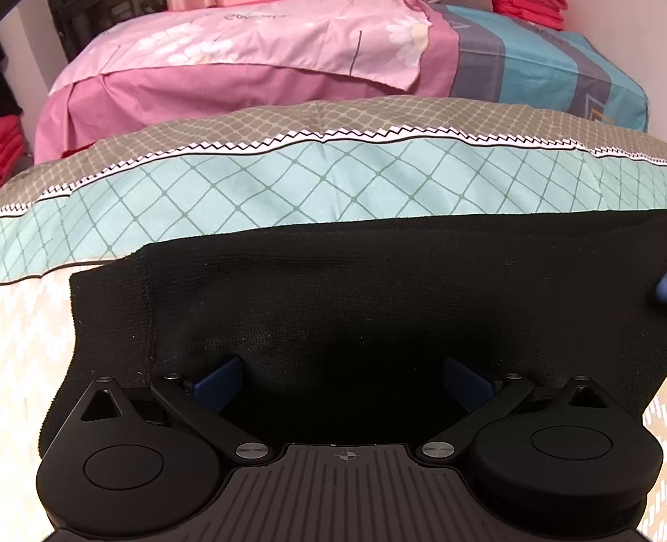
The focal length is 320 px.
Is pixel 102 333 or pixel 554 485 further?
pixel 102 333

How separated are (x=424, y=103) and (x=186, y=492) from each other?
0.974ft

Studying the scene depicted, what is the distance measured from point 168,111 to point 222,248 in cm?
64.7

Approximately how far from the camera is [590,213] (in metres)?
0.177

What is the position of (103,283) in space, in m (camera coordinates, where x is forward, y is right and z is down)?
(0.155, -0.141, 0.006)

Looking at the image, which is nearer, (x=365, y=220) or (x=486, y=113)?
(x=365, y=220)

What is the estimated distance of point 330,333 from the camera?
5.52 inches

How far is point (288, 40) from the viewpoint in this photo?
517 millimetres

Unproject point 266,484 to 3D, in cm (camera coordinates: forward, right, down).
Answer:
(5.0, -1.4, 4.1)

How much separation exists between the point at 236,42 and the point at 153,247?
599 millimetres

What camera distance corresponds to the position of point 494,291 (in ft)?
0.489

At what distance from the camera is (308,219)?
182 millimetres

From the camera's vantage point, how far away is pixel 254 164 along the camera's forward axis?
204mm

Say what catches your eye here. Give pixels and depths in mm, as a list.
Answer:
- patterned bedspread [290,184]: 194 mm
- black knit pants [374,299]: 147 mm

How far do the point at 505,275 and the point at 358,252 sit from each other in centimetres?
8.2

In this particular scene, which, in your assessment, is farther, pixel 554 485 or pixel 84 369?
pixel 84 369

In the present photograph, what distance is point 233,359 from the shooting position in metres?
0.124

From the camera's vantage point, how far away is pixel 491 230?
171mm
